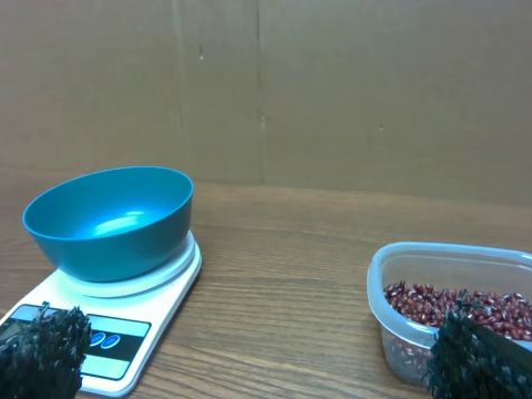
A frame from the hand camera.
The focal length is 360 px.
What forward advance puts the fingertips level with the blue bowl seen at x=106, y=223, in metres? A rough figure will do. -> Estimated 0.31 m.
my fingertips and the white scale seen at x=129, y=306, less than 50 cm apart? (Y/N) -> Y
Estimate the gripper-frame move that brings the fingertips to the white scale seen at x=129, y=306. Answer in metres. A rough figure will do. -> Go 0.13 m left, 0.16 m down and 0.19 m forward.
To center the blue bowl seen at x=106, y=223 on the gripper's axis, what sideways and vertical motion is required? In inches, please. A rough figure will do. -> To center the blue bowl seen at x=106, y=223 on the tool axis, the gripper moves 8 in left and 6 in down.
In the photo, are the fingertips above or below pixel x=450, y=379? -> The fingertips appear above pixel x=450, y=379 in the photo.
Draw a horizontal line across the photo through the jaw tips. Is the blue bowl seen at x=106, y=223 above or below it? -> In the photo, the blue bowl seen at x=106, y=223 is above the jaw tips.
